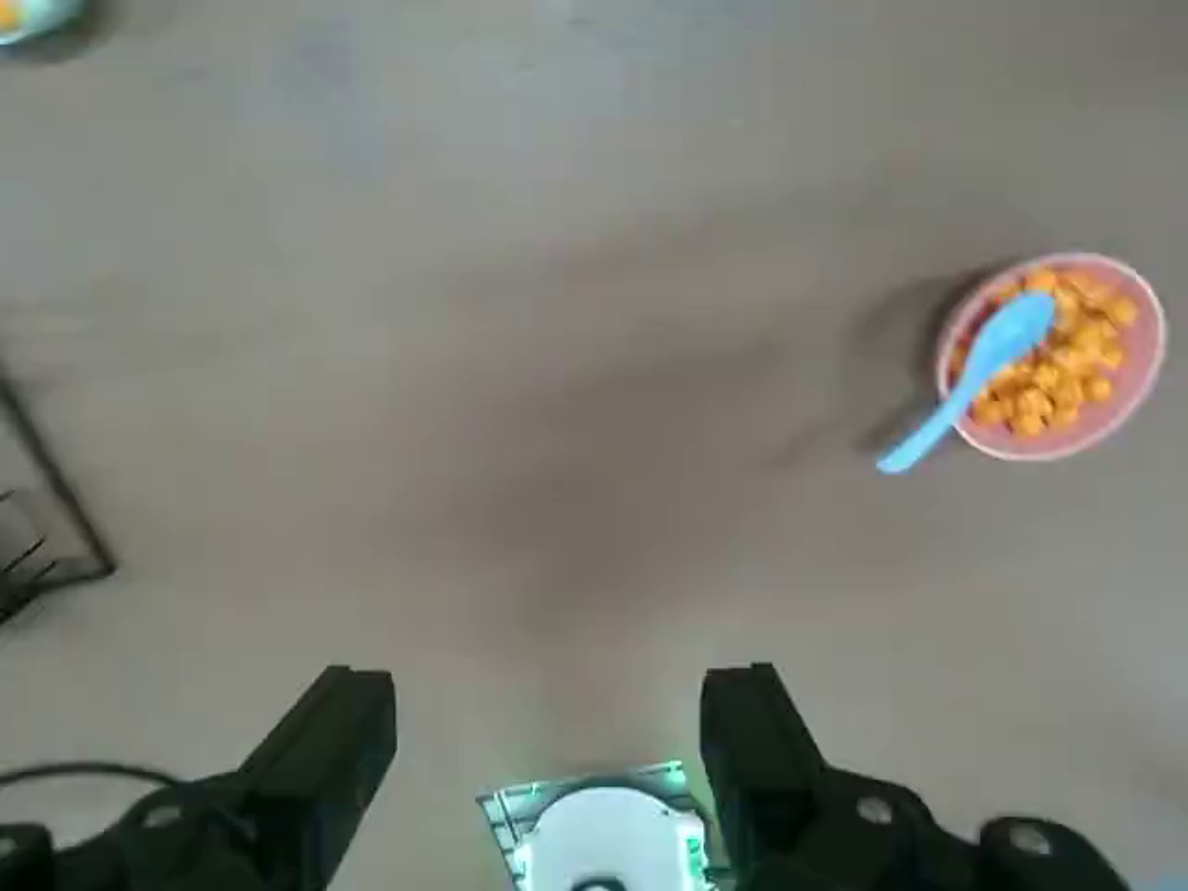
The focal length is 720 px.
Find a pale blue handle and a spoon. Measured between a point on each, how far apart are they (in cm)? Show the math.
Pale blue handle: pixel (955, 407), depth: about 46.2 cm
Spoon: pixel (1016, 329), depth: about 45.3 cm
Gap across the image: about 6.0 cm
Depth gap = 46.2 - 45.3 = 0.9 cm
Distance = sqrt(gap across the image^2 + depth gap^2) = sqrt(6.0^2 + 0.9^2) = 6.1 cm
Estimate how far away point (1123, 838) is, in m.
0.717
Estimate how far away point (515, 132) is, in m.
0.442
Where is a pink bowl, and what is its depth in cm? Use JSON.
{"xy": [1144, 342], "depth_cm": 44.5}
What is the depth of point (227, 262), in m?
0.474
